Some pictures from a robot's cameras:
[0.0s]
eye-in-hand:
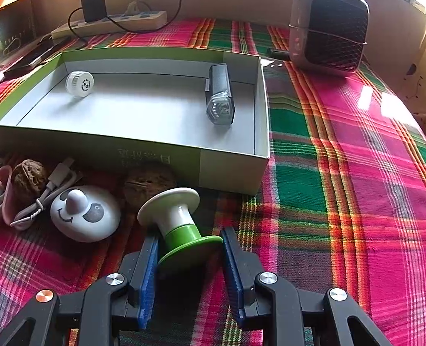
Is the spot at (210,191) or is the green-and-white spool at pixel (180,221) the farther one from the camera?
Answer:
the spot at (210,191)
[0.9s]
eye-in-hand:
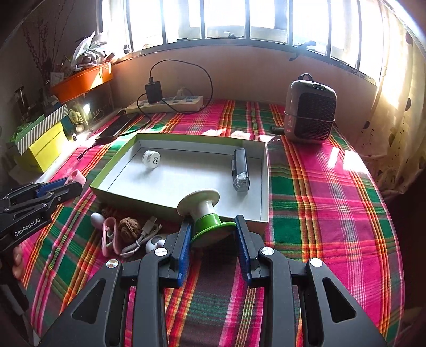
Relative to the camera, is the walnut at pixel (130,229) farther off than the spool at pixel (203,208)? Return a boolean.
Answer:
true
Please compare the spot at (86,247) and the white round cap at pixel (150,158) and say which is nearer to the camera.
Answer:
the spot at (86,247)
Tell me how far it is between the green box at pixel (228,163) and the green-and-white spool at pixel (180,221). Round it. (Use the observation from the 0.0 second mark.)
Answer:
4 centimeters
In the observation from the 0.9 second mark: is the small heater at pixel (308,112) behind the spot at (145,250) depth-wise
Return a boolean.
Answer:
true
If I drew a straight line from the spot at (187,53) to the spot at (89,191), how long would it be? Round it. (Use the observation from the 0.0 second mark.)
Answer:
17 centimeters
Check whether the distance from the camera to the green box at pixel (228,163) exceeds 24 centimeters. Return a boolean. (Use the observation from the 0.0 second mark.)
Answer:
false
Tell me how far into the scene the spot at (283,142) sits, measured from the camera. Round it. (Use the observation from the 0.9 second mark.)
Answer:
31 centimeters
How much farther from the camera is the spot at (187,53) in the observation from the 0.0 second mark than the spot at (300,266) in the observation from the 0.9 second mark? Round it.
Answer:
15 centimeters
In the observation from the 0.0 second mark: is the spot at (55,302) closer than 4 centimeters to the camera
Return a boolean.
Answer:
false
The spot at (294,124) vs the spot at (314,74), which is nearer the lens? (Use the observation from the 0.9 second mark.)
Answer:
the spot at (294,124)
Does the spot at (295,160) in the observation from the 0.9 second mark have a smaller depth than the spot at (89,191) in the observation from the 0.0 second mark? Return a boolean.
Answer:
false
